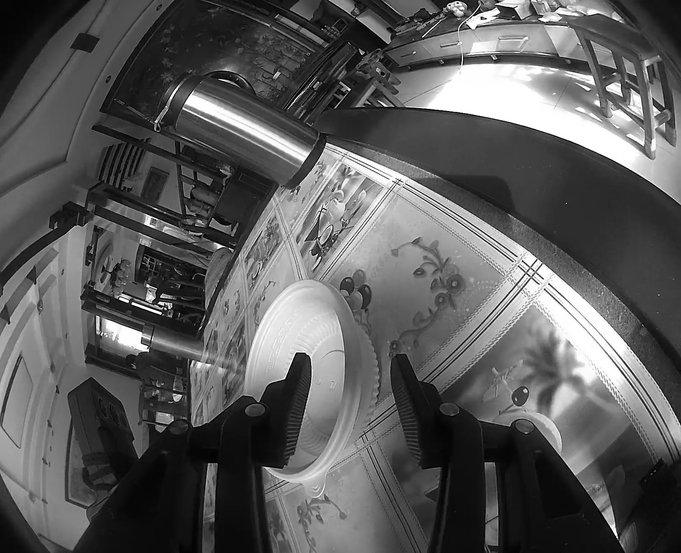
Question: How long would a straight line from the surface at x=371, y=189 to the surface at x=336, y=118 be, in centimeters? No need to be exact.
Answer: 28

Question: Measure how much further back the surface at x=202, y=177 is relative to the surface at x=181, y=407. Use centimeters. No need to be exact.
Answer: 75

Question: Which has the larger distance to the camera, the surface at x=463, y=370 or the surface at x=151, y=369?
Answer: surface at x=151, y=369

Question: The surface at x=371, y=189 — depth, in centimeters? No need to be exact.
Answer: 25

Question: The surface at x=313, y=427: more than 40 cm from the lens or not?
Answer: nope

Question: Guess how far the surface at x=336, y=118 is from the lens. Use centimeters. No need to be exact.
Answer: 41

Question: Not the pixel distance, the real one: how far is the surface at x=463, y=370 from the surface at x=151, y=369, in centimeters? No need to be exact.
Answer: 341

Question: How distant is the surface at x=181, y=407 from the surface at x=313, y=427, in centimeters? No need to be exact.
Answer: 274

